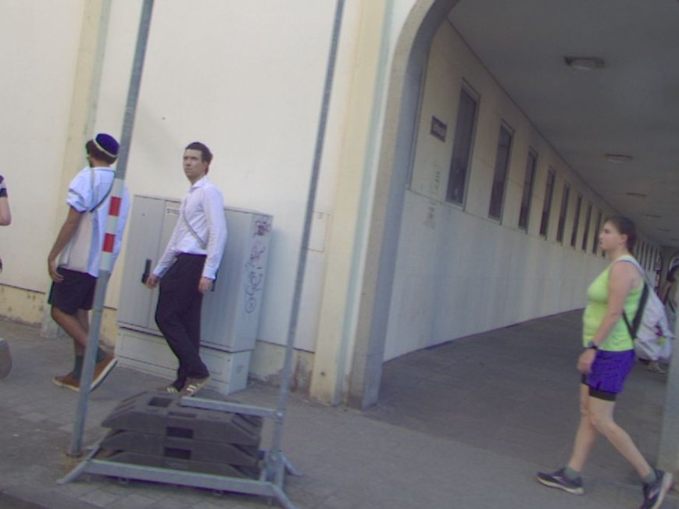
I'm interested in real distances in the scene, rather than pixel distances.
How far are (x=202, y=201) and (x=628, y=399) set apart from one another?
3134mm

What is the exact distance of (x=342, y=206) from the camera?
20.1ft

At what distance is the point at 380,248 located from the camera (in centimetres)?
605

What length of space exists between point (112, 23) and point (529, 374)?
5.89m

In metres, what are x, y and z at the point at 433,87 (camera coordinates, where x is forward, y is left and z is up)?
(8.59, -1.04, 1.79)

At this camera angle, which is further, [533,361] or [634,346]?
[533,361]

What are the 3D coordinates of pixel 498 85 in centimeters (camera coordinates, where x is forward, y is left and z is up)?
(1161, -239, 245)

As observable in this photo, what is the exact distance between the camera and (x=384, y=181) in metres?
6.06

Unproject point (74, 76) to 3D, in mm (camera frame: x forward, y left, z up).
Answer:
(7248, 2525, 1630)

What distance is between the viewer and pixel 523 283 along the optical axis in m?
15.9

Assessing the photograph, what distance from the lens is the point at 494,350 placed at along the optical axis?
35.5 ft

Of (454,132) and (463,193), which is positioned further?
(463,193)

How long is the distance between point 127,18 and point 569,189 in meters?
15.5

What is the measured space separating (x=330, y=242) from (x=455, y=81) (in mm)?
4025

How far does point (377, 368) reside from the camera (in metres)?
6.23

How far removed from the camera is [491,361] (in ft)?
31.8

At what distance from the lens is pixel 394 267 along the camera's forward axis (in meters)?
6.36

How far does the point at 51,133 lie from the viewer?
291 inches

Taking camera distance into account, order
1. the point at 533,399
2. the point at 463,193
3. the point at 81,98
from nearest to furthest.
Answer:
the point at 81,98 < the point at 533,399 < the point at 463,193

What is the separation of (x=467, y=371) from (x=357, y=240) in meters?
3.10

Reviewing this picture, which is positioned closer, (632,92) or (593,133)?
(632,92)

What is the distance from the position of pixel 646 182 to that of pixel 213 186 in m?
17.6

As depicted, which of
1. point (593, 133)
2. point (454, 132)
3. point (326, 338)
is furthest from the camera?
point (593, 133)
